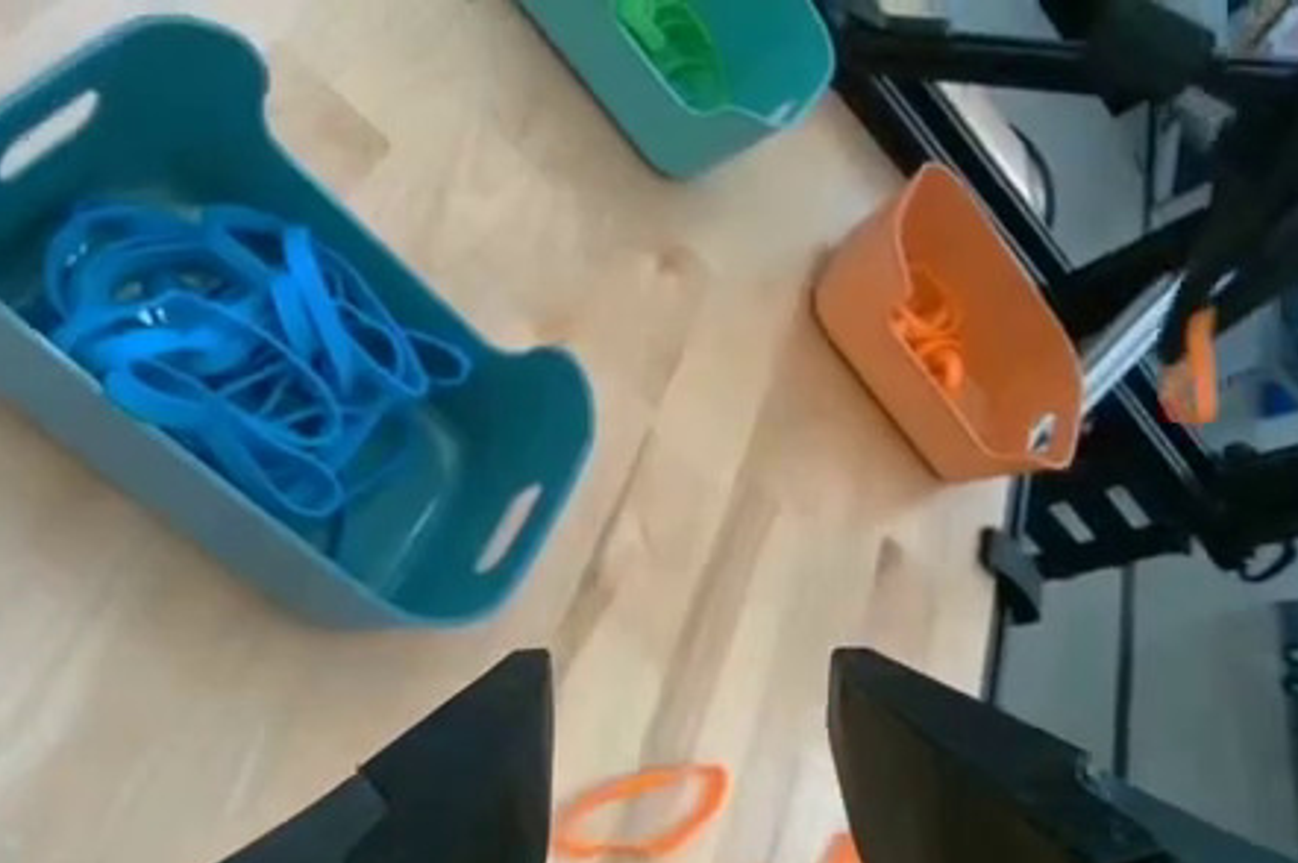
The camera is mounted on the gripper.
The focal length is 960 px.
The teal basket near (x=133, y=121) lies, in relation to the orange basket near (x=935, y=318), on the left side of it in the image.
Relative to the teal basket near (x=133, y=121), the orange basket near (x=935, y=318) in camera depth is farther.
